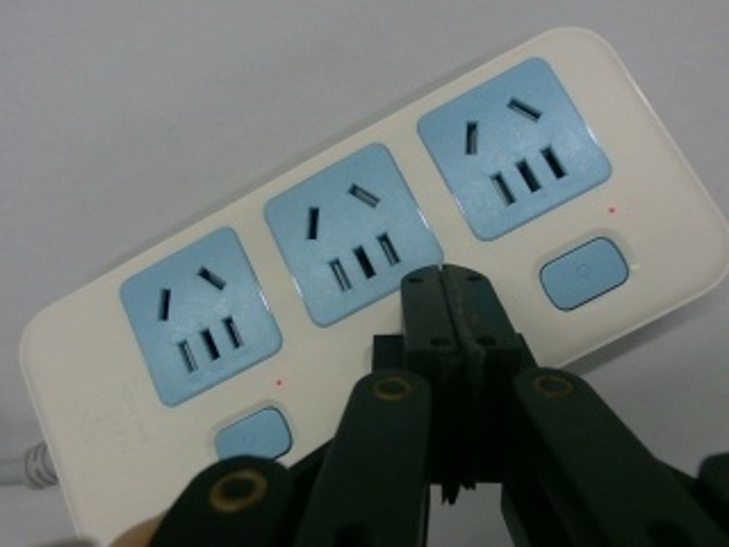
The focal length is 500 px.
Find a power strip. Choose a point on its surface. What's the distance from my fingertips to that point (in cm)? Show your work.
Where the fingertips would meet: at (443, 306), depth ≈ 11.4 cm
Power strip: at (522, 178), depth ≈ 11.2 cm
Forward = object depth − fingertip depth = 11.2 − 11.4 = -0.2 cm
Right of the fingertips ≈ 1.8 cm
Down from the fingertips ≈ -2.9 cm
Straight-line distance = √(forward² + right² + down²) = √((-0.2)² + 1.8² + (-2.9)²) = 3.4 cm
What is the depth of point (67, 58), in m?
0.173
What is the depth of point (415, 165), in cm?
11.7
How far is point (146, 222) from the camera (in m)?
0.158
